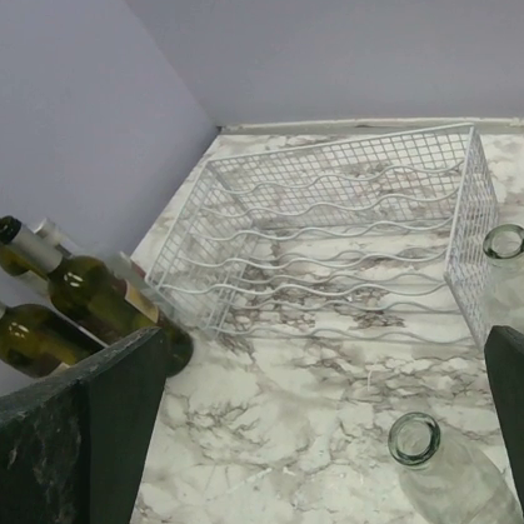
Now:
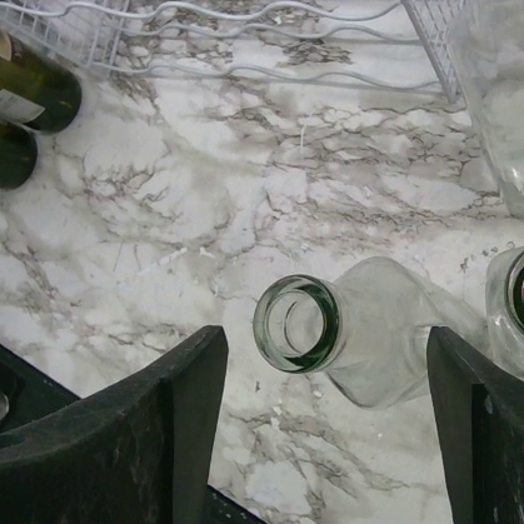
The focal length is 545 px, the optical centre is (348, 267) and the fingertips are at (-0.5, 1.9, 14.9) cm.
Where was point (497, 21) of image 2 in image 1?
[508, 291]
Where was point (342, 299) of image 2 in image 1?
[439, 429]
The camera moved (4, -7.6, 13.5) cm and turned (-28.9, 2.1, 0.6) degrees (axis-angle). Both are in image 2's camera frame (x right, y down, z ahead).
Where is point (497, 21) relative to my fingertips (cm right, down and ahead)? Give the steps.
In image 1: (508, 291)
Lens distortion: small
Corrected for the turn = (508, 291) rotated by (28.9, -2.1, -0.6) degrees = (502, -4)
Parallax in y = -4 - 21 = -25 px
Pixels from centre = -4 - 267 = -271 px
Depth = (focal length * move down - pixels from centre * move ahead) / parallax = (545 * (-7.6) - (-271) * 13.5) / (-25) = (-4142 - (-3658.5)) / (-25) = -483.5 / (-25) = 19.3 cm
Right of the camera = (x - centre x) * depth / focal length = (497 - 348) * 19.3 / 545 = 5.3 cm
Down from the camera = (y - centre y) * depth / focal length = (21 - 267) * 19.3 / 545 = -8.7 cm
From the fingertips = (right, down, depth) - fingertips = (5.3, -8.7, 19.3) - (-0.5, 1.9, 14.9) = (5.8, -10.6, 4.4) cm
Is that point where the fingertips would close? no
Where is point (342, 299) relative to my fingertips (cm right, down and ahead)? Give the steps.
In image 1: (439, 429)
Lens distortion: small
Corrected for the turn = (439, 429) rotated by (28.9, -2.1, -0.6) degrees = (417, 147)
Parallax in y = 147 - 299 = -152 px
Pixels from centre = 147 - 267 = -120 px
Depth = (focal length * move down - pixels from centre * move ahead) / parallax = (545 * (-7.6) - (-120) * 13.5) / (-152) = (-4142 - (-1620)) / (-152) = -2522 / (-152) = 16.6 cm
Right of the camera = (x - centre x) * depth / focal length = (342 - 348) * 16.6 / 545 = -0.2 cm
Down from the camera = (y - centre y) * depth / focal length = (299 - 267) * 16.6 / 545 = 1.0 cm
From the fingertips = (right, down, depth) - fingertips = (-0.2, 1.0, 16.6) - (-0.5, 1.9, 14.9) = (0.3, -0.9, 1.7) cm
Is that point where the fingertips would close? no
